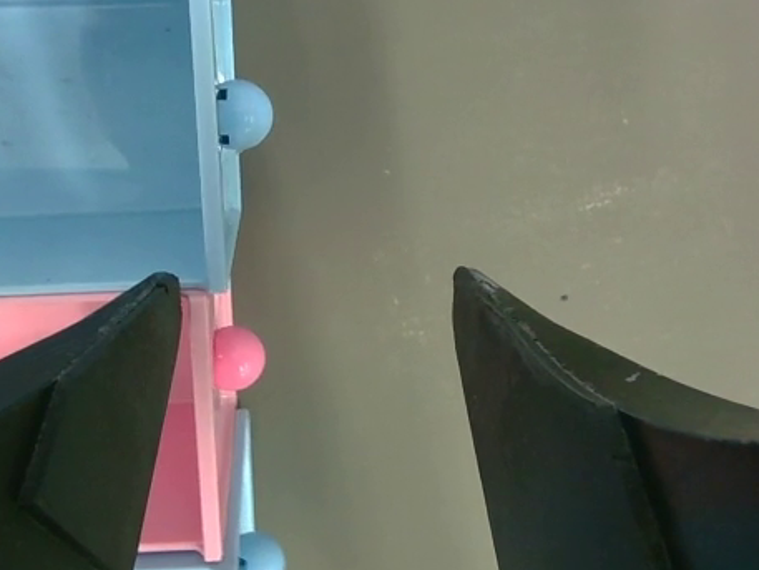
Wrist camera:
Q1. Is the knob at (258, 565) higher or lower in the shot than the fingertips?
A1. In the shot, the knob at (258, 565) appears lower than the fingertips.

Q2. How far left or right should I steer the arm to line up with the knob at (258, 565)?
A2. It comes to 1.5 cm to the left.

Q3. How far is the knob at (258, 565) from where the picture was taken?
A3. The camera is 18.2 cm from the knob at (258, 565).

